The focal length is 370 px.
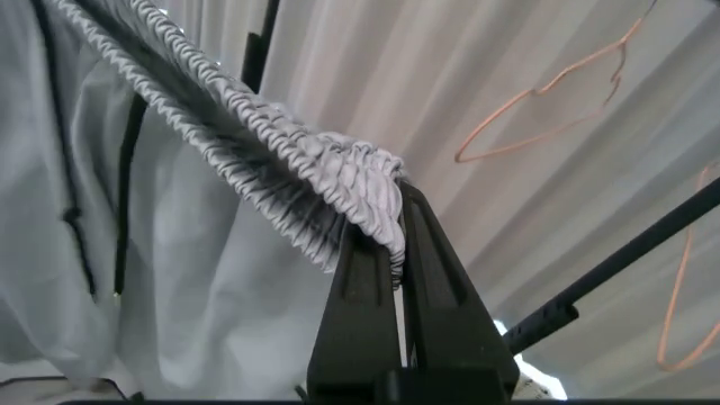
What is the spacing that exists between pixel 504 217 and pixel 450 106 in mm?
404

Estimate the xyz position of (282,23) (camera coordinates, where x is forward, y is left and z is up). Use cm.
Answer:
(149.4, 31.0, 75.1)

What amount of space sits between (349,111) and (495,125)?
59.8cm

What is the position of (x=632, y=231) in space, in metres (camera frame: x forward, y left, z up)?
(0.962, -0.739, -0.073)

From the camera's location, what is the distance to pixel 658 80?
82.8 cm

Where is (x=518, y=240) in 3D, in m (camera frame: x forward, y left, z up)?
(1.173, -0.520, -0.117)

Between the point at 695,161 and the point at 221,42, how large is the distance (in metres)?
1.871

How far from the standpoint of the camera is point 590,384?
118.8 cm

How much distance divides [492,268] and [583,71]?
0.673m

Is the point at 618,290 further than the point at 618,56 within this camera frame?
Yes

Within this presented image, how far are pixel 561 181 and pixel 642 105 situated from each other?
0.266m

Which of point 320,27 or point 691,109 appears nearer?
point 691,109

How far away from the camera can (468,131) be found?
1182mm

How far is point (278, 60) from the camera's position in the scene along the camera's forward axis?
5.257 feet

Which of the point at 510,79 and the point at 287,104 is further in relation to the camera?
the point at 287,104

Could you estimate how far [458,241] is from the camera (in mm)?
1326

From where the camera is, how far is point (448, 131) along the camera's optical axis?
4.024ft

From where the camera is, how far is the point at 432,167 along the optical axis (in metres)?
1.314

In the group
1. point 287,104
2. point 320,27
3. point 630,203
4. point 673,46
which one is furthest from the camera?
point 287,104

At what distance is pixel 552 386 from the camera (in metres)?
1.261

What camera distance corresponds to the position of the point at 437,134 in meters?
1.253

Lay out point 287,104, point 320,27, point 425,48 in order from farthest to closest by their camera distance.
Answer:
point 287,104 → point 320,27 → point 425,48

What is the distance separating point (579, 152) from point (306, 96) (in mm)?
1071
